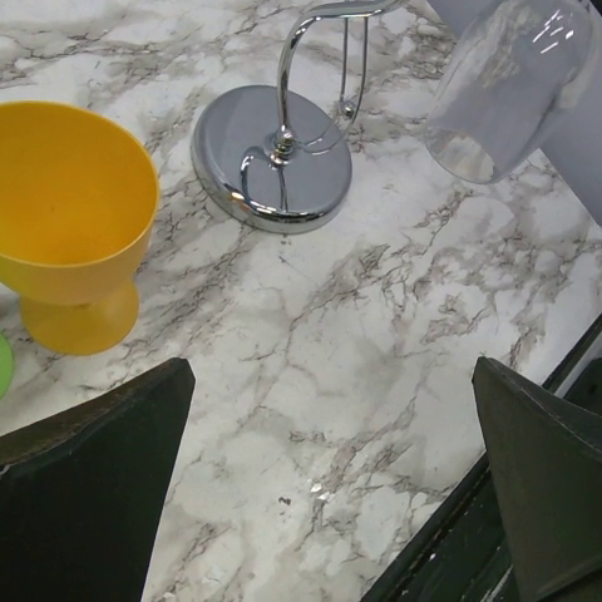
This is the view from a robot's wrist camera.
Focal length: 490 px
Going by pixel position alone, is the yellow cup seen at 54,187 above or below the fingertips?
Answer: above
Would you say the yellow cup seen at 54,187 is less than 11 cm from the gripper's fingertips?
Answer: no
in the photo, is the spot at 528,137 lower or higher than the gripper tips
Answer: higher
